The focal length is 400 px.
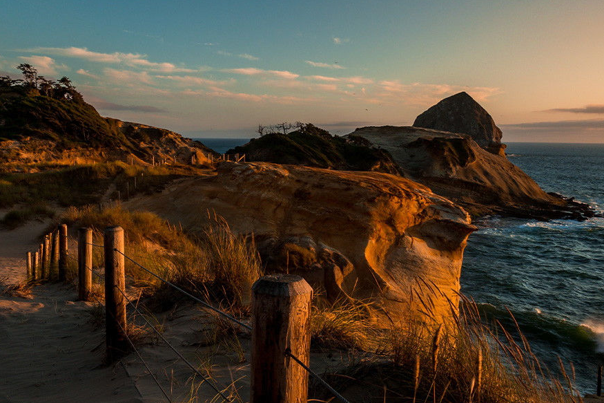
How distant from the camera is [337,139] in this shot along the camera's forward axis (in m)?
33.5

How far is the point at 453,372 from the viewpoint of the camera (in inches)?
115

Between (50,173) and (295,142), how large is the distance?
1428cm

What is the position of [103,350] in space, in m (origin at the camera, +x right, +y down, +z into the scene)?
(-2.11, 1.58, 4.31)

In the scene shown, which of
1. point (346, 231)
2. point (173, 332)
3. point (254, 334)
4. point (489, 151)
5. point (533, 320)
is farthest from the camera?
point (489, 151)

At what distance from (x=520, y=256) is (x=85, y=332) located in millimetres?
19900

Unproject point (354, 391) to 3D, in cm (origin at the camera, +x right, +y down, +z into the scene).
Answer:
(43, 157, 336)

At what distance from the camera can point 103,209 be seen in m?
13.0

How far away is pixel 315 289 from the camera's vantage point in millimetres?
7304

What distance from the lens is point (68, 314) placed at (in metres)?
5.75

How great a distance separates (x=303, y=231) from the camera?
29.5 ft

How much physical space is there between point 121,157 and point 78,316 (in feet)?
81.9

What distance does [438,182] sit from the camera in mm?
32043

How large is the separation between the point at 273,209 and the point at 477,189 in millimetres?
27342

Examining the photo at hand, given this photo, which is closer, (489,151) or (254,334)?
(254,334)

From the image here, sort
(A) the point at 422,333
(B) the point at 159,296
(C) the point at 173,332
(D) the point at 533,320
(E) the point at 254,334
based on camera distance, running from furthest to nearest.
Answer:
(D) the point at 533,320, (B) the point at 159,296, (C) the point at 173,332, (A) the point at 422,333, (E) the point at 254,334

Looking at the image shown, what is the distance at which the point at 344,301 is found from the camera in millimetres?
6690

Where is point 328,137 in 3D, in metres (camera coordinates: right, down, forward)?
(2.15, -5.18, 32.82)

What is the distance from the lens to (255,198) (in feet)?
33.3

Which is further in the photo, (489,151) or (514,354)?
(489,151)

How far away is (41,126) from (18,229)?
1629 cm

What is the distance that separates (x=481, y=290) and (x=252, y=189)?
10036mm

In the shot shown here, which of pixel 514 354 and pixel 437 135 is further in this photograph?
pixel 437 135
